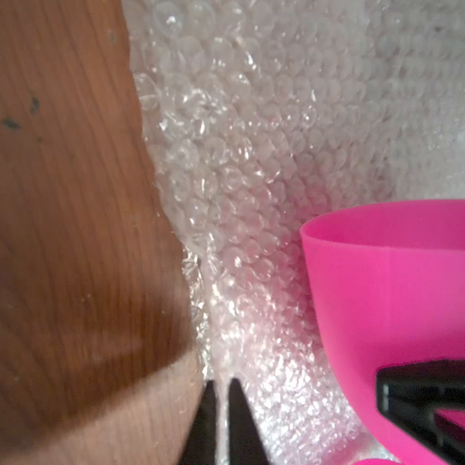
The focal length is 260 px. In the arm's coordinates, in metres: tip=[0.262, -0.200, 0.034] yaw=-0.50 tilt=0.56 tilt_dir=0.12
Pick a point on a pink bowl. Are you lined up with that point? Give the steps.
Pink bowl: pixel (442, 289)
Going straight down, the gripper lands at: (210, 364)
Gap right in the image ≈ 0.042 m
Gap up in the image ≈ 0.041 m
Image right, in the arm's axes = (cos(yaw), sin(yaw)) = (cos(-0.50), sin(-0.50)) = (0.878, -0.479)
Image up, in the arm's axes = (-sin(yaw), cos(yaw)) = (0.479, 0.878)
Move = gap right × image right + gap up × image up = 0.042 × (0.878, -0.479) + 0.041 × (0.479, 0.878) = (0.057, 0.016) m
New position = tip + move = (0.262, -0.200) + (0.057, 0.016) = (0.319, -0.184) m
Length of the move = √(0.057² + 0.016²) = 0.059 m
Lined up (within 0.02 m)? 0.059 ≥ 0.02, so no
